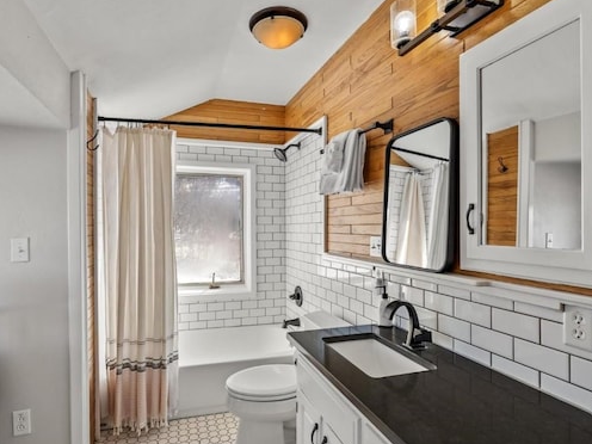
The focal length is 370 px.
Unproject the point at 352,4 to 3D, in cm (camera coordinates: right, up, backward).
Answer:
(29, 114, -199)

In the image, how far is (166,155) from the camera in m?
2.54

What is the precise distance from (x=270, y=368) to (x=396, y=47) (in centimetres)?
201

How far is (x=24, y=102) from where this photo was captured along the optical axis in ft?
4.79

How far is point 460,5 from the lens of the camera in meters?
1.32

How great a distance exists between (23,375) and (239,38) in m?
2.26

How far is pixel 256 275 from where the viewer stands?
3455 millimetres

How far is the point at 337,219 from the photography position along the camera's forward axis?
2.51m

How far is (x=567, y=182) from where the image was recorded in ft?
3.64

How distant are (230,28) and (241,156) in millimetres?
1449

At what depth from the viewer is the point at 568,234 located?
43.3 inches

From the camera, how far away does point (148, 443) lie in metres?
2.33

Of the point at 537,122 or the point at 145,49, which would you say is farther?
the point at 145,49

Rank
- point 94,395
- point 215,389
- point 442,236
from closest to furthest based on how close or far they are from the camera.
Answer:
point 442,236
point 94,395
point 215,389

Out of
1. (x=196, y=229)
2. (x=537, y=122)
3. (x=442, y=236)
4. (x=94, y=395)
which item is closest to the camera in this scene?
(x=537, y=122)

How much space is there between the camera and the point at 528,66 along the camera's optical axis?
1.23m

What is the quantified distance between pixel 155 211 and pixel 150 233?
0.15 meters

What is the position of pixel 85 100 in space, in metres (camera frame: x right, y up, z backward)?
(-1.18, 0.68, -2.01)

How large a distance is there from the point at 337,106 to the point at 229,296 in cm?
190

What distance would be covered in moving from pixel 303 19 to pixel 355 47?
36 centimetres

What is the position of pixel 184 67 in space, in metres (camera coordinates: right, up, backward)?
(-0.73, 1.00, -2.37)

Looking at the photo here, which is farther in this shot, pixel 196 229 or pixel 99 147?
pixel 196 229

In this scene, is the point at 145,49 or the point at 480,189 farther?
the point at 145,49
